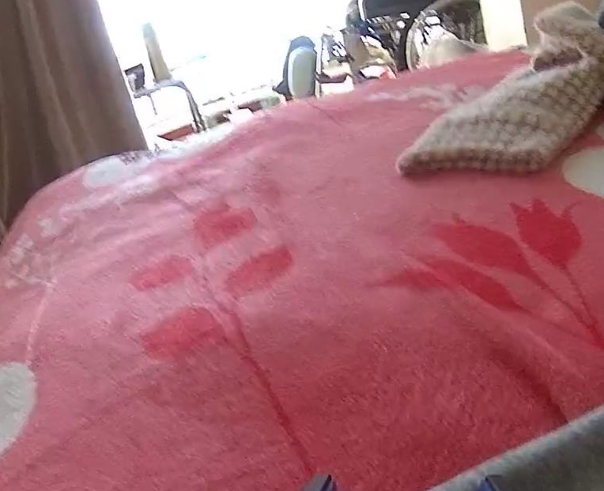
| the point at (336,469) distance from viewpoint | 19 cm. |
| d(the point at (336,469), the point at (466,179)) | 26 cm. |
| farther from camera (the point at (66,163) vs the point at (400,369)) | The point at (66,163). |
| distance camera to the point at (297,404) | 23 cm. |
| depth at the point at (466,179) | 40 cm. |
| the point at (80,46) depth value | 146 cm. |
